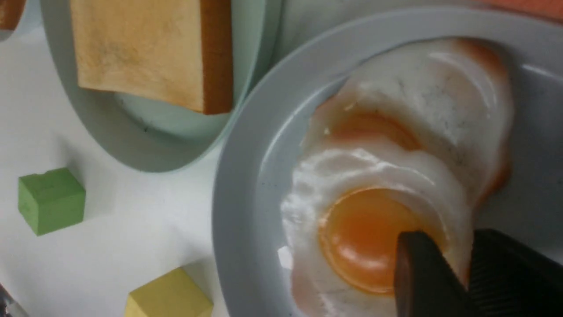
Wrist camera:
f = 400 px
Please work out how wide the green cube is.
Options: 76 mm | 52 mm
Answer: 52 mm
